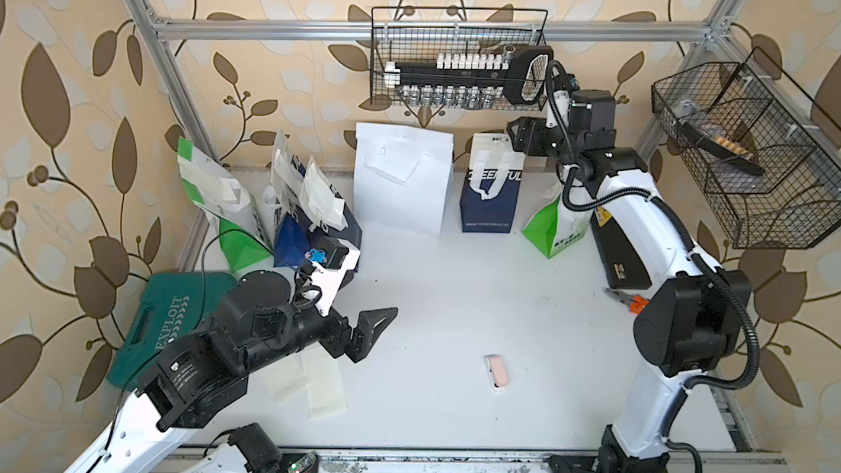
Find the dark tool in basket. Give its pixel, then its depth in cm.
(719, 148), 75.0 cm
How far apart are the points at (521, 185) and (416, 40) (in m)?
0.40
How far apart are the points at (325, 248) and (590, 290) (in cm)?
71.0
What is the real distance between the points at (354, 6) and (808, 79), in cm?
81.9
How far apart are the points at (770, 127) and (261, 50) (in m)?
1.01
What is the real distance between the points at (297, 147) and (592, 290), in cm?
82.8
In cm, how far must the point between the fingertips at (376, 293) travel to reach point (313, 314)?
11.8
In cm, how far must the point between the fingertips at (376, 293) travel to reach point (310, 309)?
11.9
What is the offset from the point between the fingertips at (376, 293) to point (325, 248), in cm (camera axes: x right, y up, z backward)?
-5.5, 7.4, 11.0
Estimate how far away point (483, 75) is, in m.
0.85
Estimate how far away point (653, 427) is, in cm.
59.7
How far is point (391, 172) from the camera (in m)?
1.03
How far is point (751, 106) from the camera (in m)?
0.80
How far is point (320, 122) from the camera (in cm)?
114.8
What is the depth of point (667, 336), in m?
0.51
